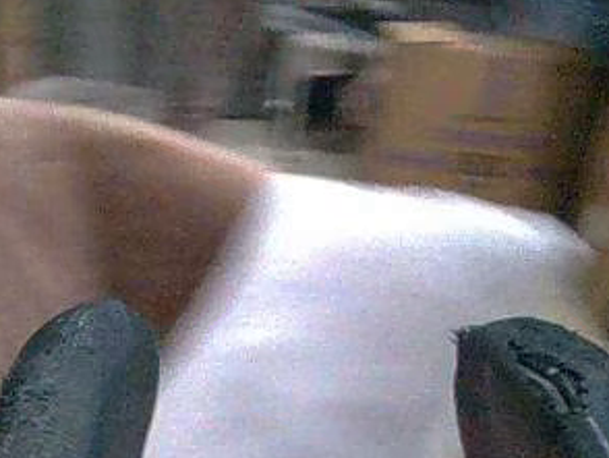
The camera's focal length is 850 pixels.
Determine the distance from the spot at pixel x=508, y=388 to the spot at pixel x=525, y=359. [millimetres] Leave out the unit. Answer: 3
How far away does the spot at pixel x=38, y=226 sit from the point where this was shot (millimetres)? Leave out the unit. Answer: 696
Work out how far the spot at pixel x=460, y=403 is from the camera's viewpoint. [millimetres] Leave out the unit. Answer: 106
What distance separates the spot at pixel x=475, y=396 from the camera (millimetres)? Leave out the unit. Answer: 97
How much distance lies between the spot at pixel x=475, y=396 and the spot at pixel x=38, y=226, point to point (millimetres)? Leave out the unit. Answer: 646
What is the distance between the spot at pixel x=59, y=442 and the spot at pixel x=460, y=403, measured point to point (millimetres)? Leave out the unit. Answer: 56
camera to the spot at pixel x=508, y=388 distance pls
[millimetres] Leave out the unit. Answer: 86
